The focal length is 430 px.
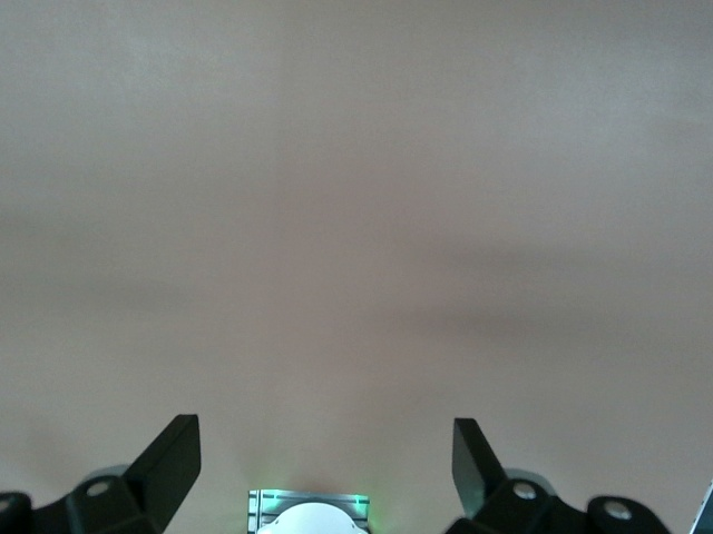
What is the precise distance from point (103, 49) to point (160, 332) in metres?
0.363

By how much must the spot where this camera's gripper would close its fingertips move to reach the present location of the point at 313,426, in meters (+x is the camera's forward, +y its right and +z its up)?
(0.494, -0.059, -0.182)

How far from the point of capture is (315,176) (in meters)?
0.549

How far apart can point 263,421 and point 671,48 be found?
0.737 meters

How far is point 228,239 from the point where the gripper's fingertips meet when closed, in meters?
0.448

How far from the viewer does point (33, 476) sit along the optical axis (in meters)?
0.668

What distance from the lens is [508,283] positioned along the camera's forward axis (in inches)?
23.66

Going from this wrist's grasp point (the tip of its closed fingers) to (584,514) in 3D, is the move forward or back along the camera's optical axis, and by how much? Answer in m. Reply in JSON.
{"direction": "back", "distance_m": 0.063}

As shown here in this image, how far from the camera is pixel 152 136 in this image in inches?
20.82

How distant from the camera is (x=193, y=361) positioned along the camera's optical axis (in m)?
0.619

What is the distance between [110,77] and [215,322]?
0.331 m

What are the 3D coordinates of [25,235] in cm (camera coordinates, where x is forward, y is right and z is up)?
(55.8, -43.7, 4.4)

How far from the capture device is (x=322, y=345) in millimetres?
619

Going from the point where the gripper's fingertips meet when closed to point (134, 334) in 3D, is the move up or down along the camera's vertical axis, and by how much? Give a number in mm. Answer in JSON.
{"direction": "down", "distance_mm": 33}

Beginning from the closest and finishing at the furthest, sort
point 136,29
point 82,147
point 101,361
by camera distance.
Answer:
point 136,29
point 82,147
point 101,361

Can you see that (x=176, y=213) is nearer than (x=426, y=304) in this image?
Yes

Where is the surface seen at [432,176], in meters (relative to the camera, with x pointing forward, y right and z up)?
(0.555, 0.094, 0.119)

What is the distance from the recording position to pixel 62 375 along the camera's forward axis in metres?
0.619

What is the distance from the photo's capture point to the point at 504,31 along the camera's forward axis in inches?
20.02

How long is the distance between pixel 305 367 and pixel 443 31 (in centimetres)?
47.7

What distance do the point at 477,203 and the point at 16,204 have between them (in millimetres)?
595

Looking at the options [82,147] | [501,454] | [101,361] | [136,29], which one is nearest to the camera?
[136,29]

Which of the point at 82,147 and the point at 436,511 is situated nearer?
the point at 82,147

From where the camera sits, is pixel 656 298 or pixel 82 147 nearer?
pixel 82 147

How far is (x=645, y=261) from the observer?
598 millimetres

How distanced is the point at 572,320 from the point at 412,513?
1.346 ft

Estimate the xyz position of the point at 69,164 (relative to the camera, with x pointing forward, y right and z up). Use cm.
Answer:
(53.5, -36.3, 13.1)
